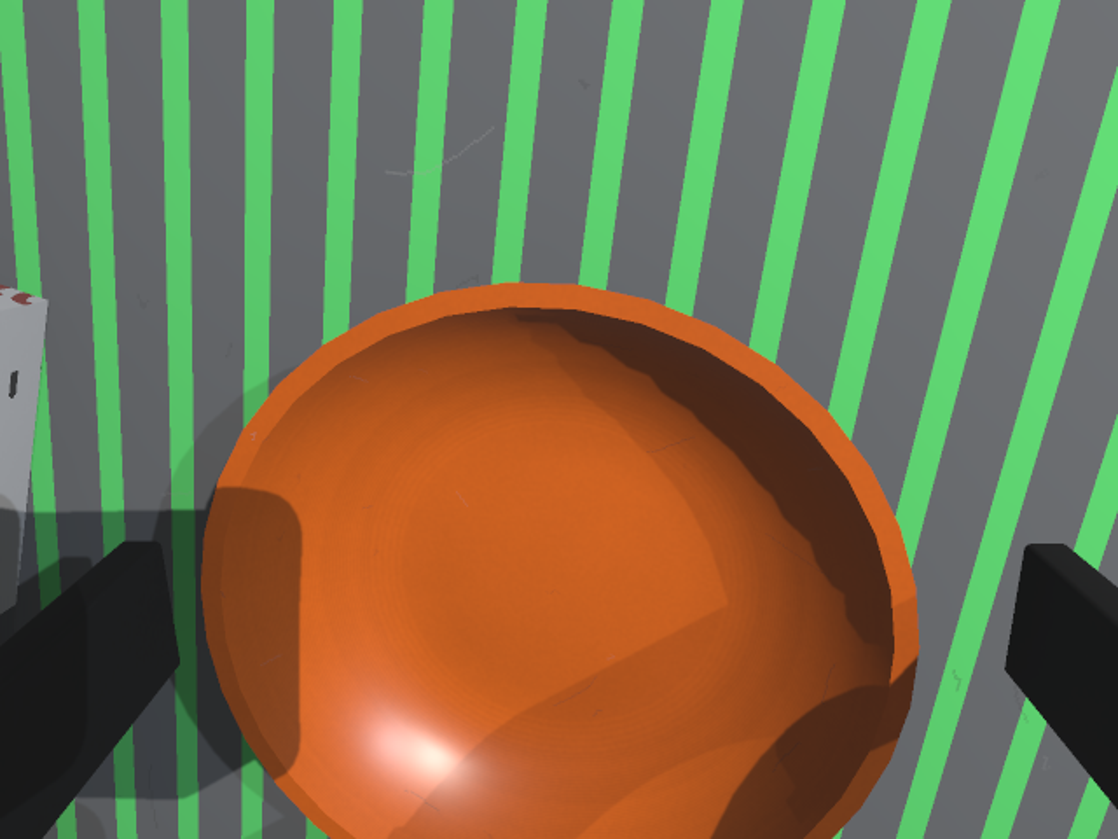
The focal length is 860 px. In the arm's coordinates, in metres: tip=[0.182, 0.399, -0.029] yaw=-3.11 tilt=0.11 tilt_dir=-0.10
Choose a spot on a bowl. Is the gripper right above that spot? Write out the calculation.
Bowl: at (558, 581)
Going straight down, the gripper lands at: (604, 526)
Gap right in the image ≈ -0.007 m
Gap up in the image ≈ -0.010 m
Image right, in the arm's axes = (cos(yaw), sin(yaw)) = (cos(-3.11), sin(-3.11)) = (-1.000, -0.032)
Image up, in the arm's axes = (-sin(yaw), cos(yaw)) = (0.032, -1.000)
Move = gap right * image right + gap up * image up = -0.007 * (-1.000, -0.032) + (-0.010) * (0.032, -1.000) = (0.007, 0.010) m
Target = tip + move = (0.182, 0.399) + (0.007, 0.010) = (0.189, 0.409) m
Distance to move = sqrt(0.007^2 + 0.010^2) = 0.012 m
Lined up (within 0.02 m)? 0.012 < 0.02, so yes
